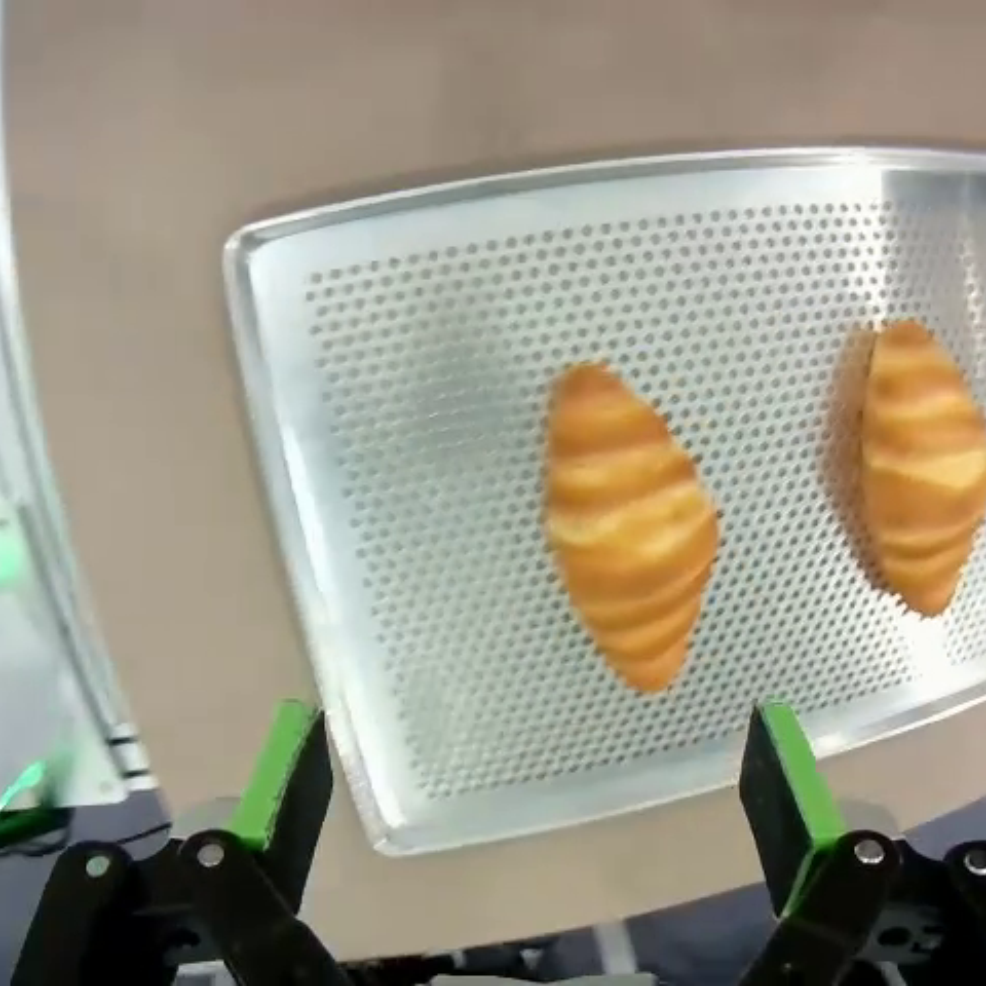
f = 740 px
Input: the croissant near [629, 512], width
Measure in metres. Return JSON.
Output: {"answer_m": 0.065}
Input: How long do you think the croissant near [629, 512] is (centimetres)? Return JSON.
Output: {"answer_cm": 12.5}
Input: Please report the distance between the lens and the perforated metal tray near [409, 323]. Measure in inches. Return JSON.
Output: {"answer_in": 11.7}
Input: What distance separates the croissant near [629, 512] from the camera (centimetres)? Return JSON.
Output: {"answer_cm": 28.1}
